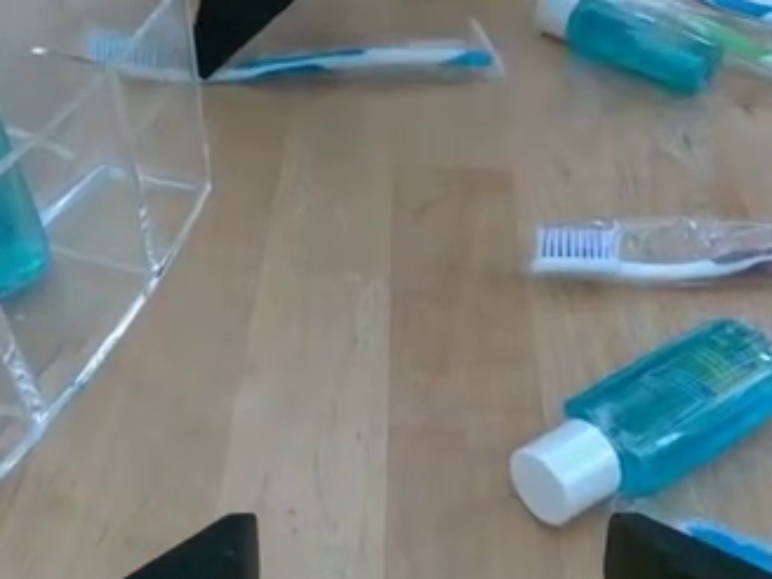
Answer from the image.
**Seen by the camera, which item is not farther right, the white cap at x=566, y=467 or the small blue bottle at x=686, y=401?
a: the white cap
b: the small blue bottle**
a

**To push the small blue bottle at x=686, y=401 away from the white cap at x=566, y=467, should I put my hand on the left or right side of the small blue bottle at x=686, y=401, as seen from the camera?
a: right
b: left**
b

